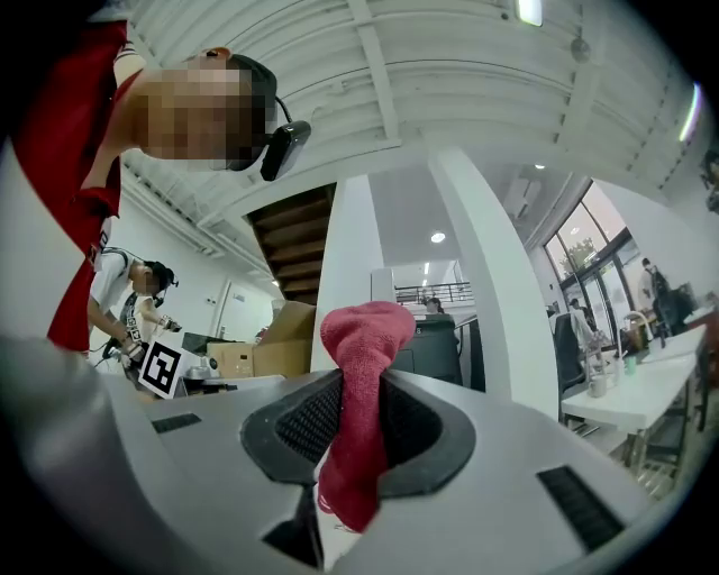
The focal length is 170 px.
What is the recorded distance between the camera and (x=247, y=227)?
1.967 metres

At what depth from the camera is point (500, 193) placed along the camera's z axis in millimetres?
2699

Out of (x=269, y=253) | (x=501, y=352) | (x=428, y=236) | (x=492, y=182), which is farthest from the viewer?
(x=428, y=236)

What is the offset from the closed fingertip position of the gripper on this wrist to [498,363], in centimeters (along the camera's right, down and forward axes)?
(52.9, 24.2, 40.5)

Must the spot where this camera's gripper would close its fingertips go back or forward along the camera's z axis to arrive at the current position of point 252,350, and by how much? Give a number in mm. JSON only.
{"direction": "forward", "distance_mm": 552}

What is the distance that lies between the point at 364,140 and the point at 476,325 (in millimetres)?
1788

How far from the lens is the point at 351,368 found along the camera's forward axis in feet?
0.307

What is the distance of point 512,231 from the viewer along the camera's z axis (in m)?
0.591

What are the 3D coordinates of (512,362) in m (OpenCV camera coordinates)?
(0.507, 0.255, 0.427)

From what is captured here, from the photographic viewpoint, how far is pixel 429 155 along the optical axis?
109.2 cm

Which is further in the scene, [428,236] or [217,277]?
[428,236]

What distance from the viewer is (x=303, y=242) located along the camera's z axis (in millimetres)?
2165

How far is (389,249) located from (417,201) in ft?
5.639

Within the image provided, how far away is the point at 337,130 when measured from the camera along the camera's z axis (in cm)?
119.7

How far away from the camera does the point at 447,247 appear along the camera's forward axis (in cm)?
450.7

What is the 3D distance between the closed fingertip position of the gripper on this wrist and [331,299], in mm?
885

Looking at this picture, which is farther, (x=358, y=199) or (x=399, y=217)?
(x=399, y=217)

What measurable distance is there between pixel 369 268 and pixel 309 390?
2.026 meters

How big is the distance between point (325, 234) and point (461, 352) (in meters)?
1.857

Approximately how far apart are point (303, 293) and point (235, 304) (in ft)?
5.476

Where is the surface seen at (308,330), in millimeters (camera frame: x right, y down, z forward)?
(-337, 280, 1023)

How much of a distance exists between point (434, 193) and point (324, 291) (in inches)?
124.30

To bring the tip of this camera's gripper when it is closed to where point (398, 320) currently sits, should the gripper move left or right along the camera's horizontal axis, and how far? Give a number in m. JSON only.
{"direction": "right", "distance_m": 0.033}

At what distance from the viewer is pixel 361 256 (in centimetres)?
173.8

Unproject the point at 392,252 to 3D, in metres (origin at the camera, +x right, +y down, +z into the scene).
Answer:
(0.888, -0.990, 4.773)

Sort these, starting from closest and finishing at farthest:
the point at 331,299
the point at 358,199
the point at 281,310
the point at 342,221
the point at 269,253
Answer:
1. the point at 281,310
2. the point at 331,299
3. the point at 342,221
4. the point at 358,199
5. the point at 269,253

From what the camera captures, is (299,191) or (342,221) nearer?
(342,221)
